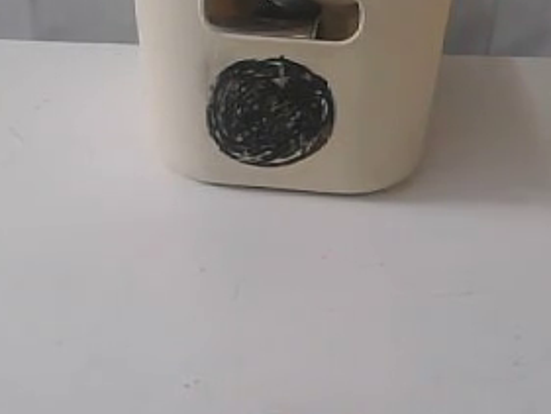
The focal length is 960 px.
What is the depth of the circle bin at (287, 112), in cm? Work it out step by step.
Actual span ≈ 18.6 cm
Edges: (135, 2), (446, 22)
Apparent span = √((446 - 135)² + (22 - 2)²) = 312 px
Depth = focal length · actual span / apparent span = 960 · 18.6 / 312 = 57.2 cm
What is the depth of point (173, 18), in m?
0.562
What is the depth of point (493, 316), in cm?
48.9
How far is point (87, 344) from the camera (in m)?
0.462
